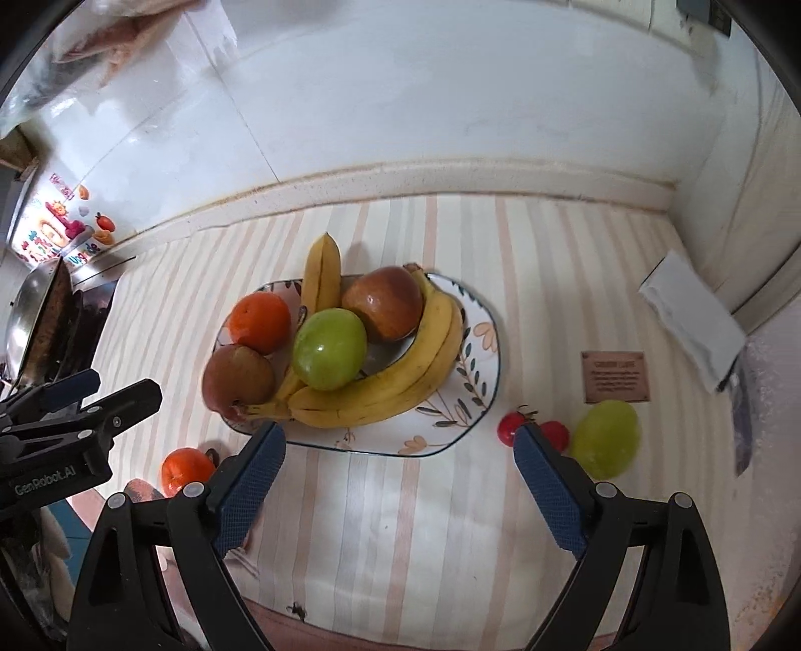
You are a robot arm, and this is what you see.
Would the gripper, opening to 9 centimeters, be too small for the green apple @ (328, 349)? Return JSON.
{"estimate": false}

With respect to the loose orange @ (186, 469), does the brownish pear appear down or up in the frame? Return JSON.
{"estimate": "up"}

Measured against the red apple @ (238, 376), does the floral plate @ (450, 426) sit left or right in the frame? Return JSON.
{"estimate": "right"}

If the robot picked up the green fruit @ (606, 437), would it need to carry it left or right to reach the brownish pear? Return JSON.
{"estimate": "left"}

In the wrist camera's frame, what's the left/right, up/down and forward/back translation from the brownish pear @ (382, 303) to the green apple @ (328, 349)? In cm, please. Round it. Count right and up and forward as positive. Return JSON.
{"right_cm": -3, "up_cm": -3, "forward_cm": -2}

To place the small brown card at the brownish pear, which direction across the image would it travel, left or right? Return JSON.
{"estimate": "left"}

